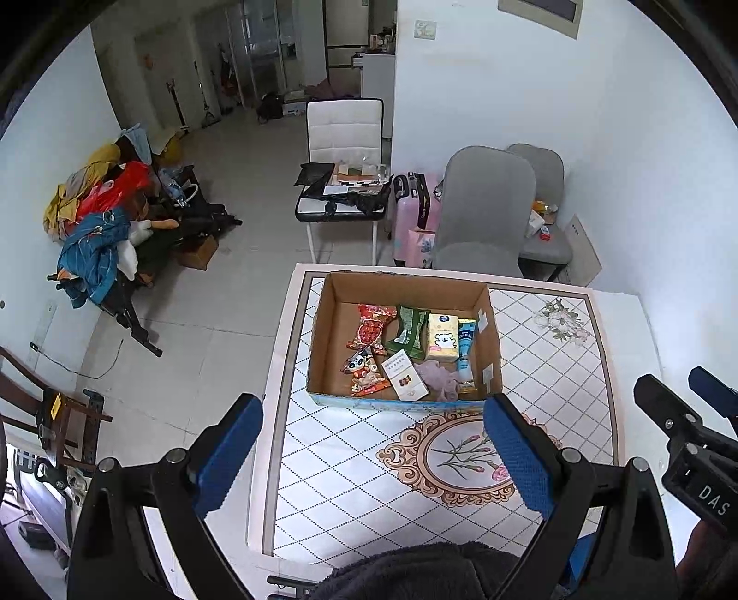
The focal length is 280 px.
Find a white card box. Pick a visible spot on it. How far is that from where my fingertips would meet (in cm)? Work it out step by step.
Where the fingertips would meet: pixel (371, 388), depth: about 13.1 cm
White card box: pixel (406, 375), depth: about 52.9 cm
Ahead = object depth - fingertip depth = 52.9 - 13.1 = 39.8 cm
Right of the fingertips: about 6.7 cm
Down from the fingertips: about 8.2 cm
Distance = sqrt(ahead^2 + right^2 + down^2) = sqrt(39.8^2 + 6.7^2 + 8.2^2) = 41.2 cm
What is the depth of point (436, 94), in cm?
96.3
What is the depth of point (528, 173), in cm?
85.0
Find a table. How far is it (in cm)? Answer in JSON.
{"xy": [554, 369], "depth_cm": 56.1}
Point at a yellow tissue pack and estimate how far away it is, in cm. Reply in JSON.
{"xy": [442, 337], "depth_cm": 54.5}
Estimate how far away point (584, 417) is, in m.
0.499
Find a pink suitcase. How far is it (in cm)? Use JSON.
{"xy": [411, 213], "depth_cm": 122.5}
